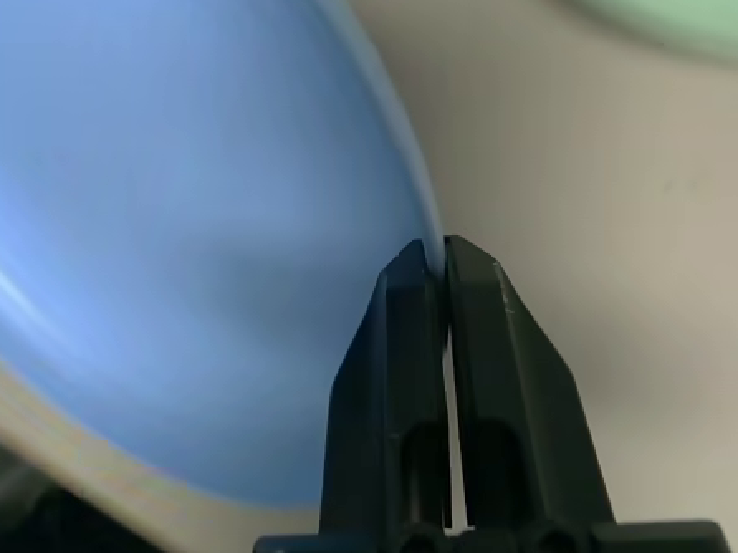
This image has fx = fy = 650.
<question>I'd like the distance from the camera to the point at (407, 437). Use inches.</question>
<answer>approximately 3.3 in</answer>
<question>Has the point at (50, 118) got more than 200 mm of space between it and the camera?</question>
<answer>no</answer>
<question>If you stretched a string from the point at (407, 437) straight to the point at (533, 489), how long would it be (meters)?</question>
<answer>approximately 0.017 m</answer>
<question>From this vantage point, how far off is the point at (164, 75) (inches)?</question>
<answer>approximately 5.5 in</answer>
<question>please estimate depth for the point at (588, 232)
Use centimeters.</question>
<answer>approximately 18.0 cm</answer>
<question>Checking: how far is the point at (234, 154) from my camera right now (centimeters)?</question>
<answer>approximately 14.6 cm</answer>
